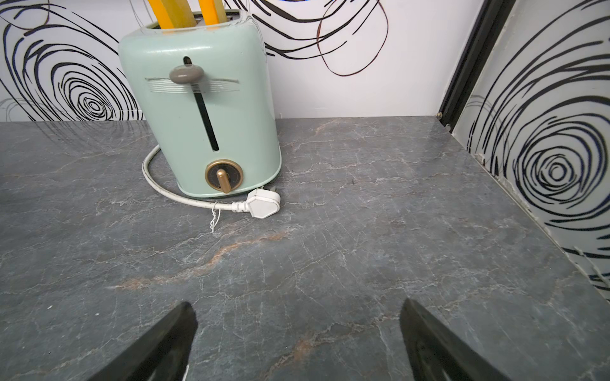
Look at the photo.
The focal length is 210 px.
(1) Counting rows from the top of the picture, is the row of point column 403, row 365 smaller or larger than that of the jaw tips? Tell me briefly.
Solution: The row number is larger for point column 403, row 365.
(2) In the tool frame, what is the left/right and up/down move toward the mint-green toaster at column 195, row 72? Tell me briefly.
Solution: Move the gripper 7.7 centimetres left and 9.0 centimetres up.
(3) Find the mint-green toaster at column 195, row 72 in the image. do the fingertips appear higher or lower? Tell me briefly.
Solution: In the image, the fingertips appear lower than the mint-green toaster at column 195, row 72.
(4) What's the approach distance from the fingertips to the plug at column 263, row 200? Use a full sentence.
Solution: In the gripper's forward direction, the gap from the tips to the plug at column 263, row 200 measures 14.0 centimetres.
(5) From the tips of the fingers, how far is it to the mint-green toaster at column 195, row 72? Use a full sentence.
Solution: The mint-green toaster at column 195, row 72 lies roughly 16.3 centimetres from the fingertips.
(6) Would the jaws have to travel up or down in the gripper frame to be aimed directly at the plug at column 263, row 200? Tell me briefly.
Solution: Go down.
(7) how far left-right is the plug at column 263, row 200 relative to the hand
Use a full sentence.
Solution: Relative to the jaws, the side-to-side position of the plug at column 263, row 200 is 4.0 centimetres left.
